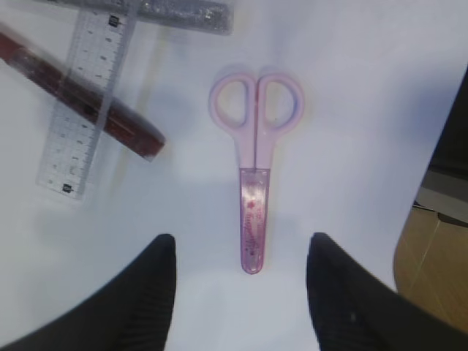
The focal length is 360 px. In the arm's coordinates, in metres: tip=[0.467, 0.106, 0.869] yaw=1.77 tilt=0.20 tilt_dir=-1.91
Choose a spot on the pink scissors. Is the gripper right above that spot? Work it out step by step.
Pink scissors: pixel (254, 172)
Going straight down, the gripper lands at: (266, 176)
Gap right in the image ≈ -0.007 m
Gap up in the image ≈ 0.002 m
Image right, in the arm's axes = (cos(yaw), sin(yaw)) = (cos(1.77), sin(1.77)) = (-0.198, 0.980)
Image up, in the arm's axes = (-sin(yaw), cos(yaw)) = (-0.980, -0.198)
Move = gap right × image right + gap up × image up = -0.007 × (-0.198, 0.980) + 0.002 × (-0.980, -0.198) = (-0.001, -0.007) m
Target = tip + move = (0.467, 0.106) + (-0.001, -0.007) = (0.466, 0.099) m
Length of the move = √((-0.001)² + (-0.007)²) = 0.007 m
Lined up (within 0.02 m)? 0.007 < 0.02, so yes
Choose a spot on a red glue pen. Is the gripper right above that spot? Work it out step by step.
Red glue pen: pixel (80, 99)
Going straight down, the gripper lands at: (266, 176)
Gap right in the image ≈ -0.110 m
Gap up in the image ≈ 0.043 m
Image right, in the arm's axes = (cos(yaw), sin(yaw)) = (cos(1.77), sin(1.77)) = (-0.198, 0.980)
Image up, in the arm's axes = (-sin(yaw), cos(yaw)) = (-0.980, -0.198)
Move = gap right × image right + gap up × image up = -0.110 × (-0.198, 0.980) + 0.043 × (-0.980, -0.198) = (-0.020, -0.116) m
Target = tip + move = (0.467, 0.106) + (-0.020, -0.116) = (0.447, -0.010) m
Length of the move = √((-0.020)² + (-0.116)²) = 0.118 m
Lined up (within 0.02 m)? 0.118 ≥ 0.02, so no
